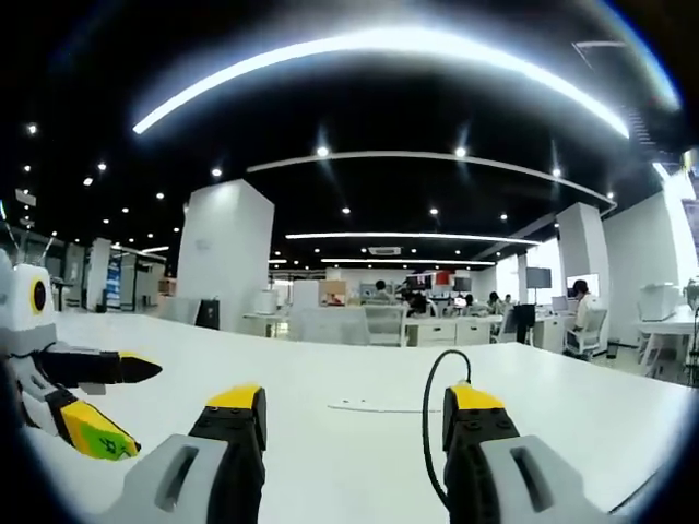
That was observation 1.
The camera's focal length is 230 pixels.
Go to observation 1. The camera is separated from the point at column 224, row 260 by 2.52 m.
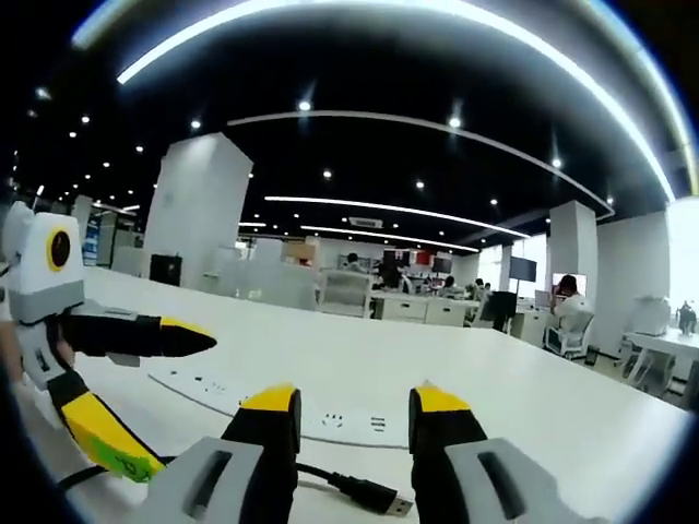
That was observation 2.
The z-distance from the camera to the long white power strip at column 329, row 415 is 0.20 m.
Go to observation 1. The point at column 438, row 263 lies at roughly 5.29 m from the camera.
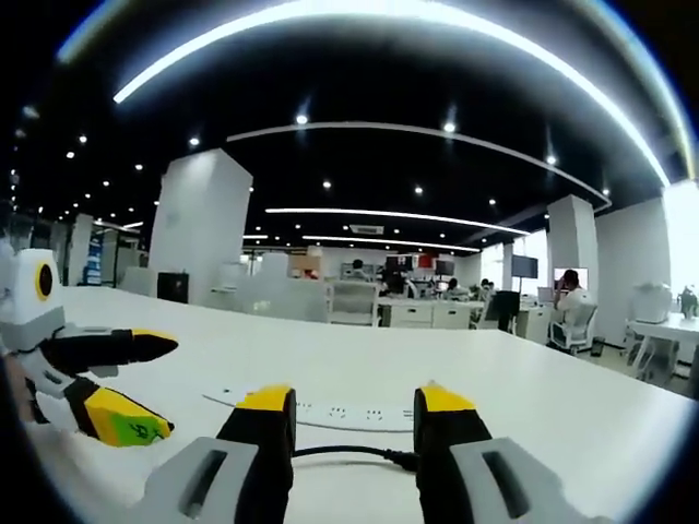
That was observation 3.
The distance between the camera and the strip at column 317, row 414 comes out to 0.24 m.
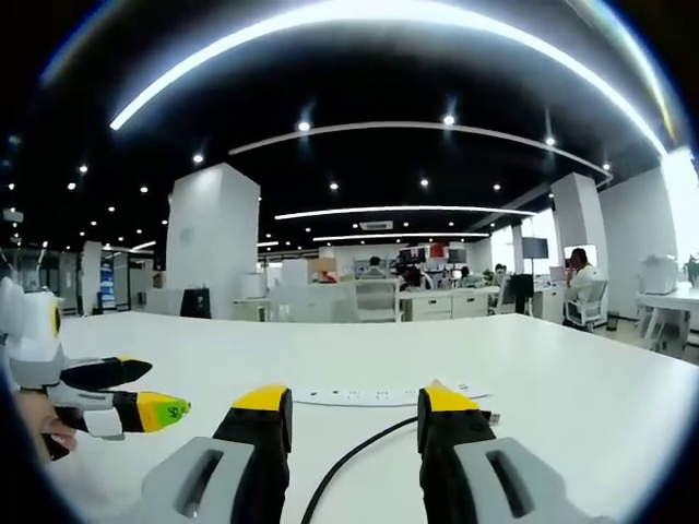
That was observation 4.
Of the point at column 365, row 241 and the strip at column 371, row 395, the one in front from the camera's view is the strip at column 371, row 395.
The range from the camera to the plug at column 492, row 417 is 0.20 m.
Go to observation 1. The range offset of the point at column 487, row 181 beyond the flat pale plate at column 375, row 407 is 2.79 m.
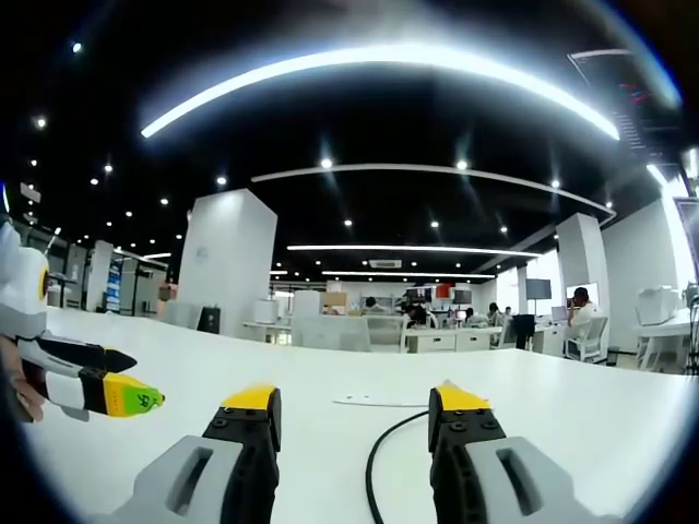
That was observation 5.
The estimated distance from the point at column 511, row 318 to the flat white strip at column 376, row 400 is 2.22 m.
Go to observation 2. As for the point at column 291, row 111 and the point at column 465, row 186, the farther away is the point at column 465, row 186.
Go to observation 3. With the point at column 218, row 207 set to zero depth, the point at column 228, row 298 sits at 0.38 m.
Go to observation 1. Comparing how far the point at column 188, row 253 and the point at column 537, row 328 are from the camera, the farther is the point at column 188, row 253.
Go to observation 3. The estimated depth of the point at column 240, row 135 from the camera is 2.32 m.
